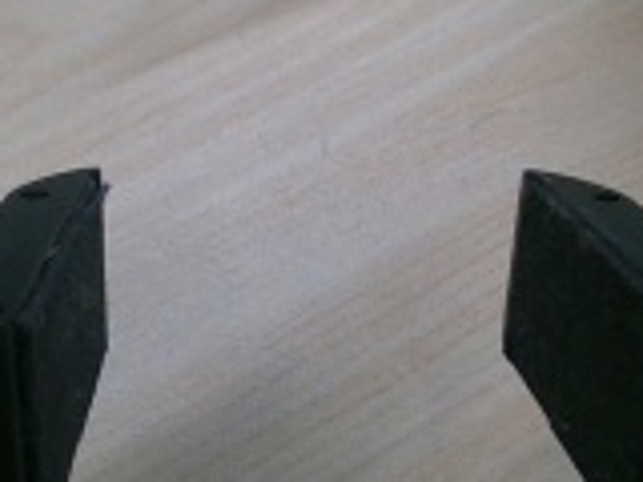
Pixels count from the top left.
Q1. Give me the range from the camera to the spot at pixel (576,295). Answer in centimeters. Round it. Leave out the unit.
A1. 9

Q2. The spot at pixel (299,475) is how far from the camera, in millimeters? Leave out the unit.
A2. 128

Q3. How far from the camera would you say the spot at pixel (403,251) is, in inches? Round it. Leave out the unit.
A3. 6

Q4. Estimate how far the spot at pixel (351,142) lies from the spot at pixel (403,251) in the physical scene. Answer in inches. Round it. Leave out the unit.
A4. 1

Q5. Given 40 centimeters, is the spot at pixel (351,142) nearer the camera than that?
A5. Yes

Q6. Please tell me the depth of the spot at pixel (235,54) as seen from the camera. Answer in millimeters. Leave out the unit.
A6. 166

